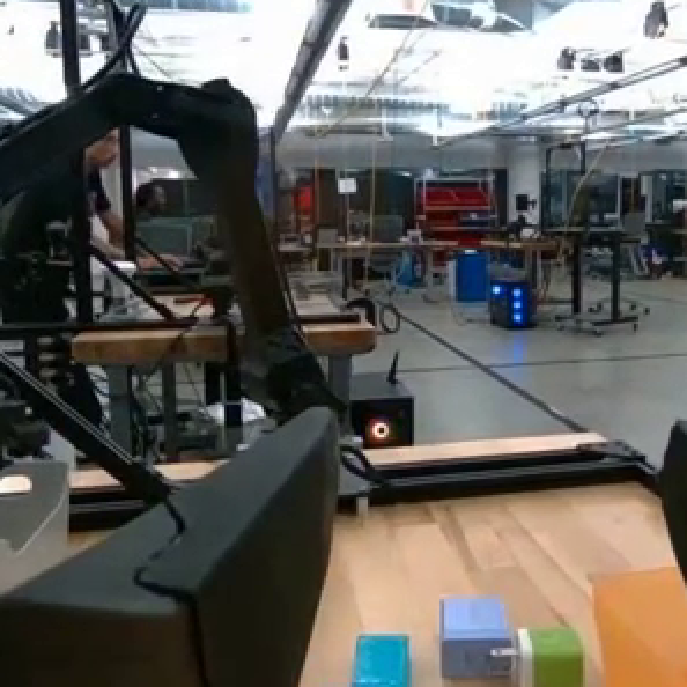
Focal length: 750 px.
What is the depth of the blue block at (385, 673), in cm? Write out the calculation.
Actual size: about 3.6 cm
Edges: (352, 673), (410, 673)
Apparent size = 410 - 352 = 58 px
Depth = focal length * actual size / apparent size = 750 * 3.6 / 58 = 46.6 cm
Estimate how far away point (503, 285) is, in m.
6.29
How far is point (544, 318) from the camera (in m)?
6.45
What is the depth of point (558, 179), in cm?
612.2
